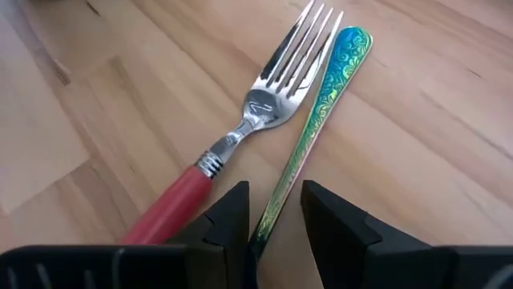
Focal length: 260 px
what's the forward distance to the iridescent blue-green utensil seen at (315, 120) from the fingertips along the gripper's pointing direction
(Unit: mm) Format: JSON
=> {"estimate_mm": 26}
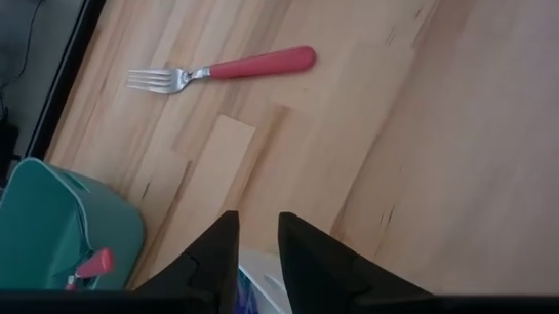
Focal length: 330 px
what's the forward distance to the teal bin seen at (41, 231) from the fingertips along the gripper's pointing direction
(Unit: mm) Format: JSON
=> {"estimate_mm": 234}
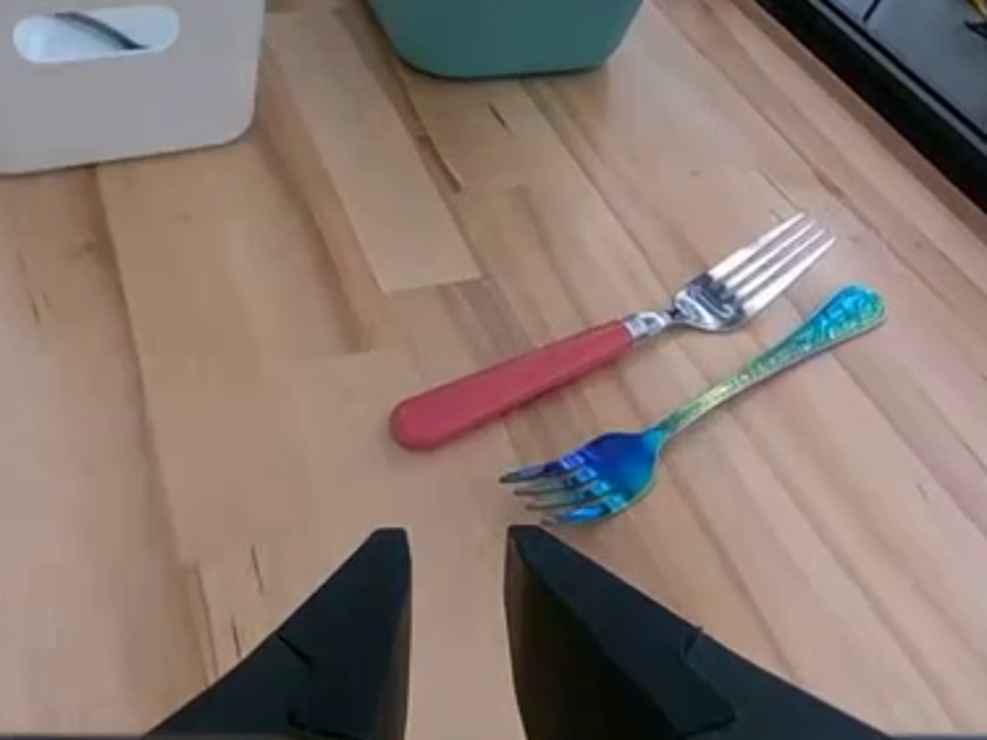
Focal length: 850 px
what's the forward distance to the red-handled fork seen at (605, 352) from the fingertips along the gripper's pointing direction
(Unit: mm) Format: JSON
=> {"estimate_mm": 199}
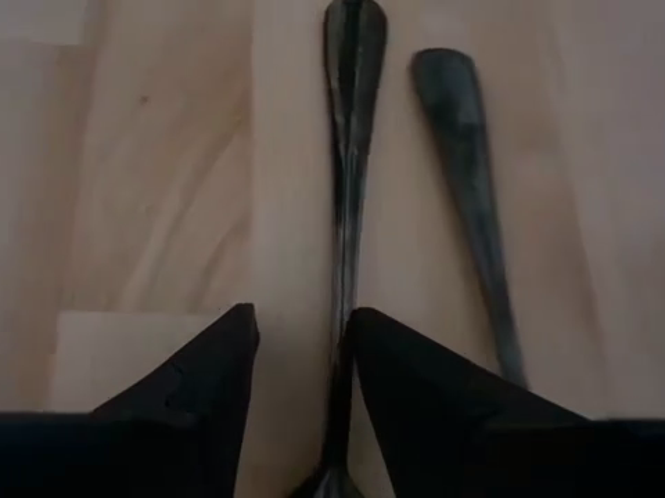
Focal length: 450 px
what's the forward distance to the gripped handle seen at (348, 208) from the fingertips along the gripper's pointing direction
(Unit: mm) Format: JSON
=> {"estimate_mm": 16}
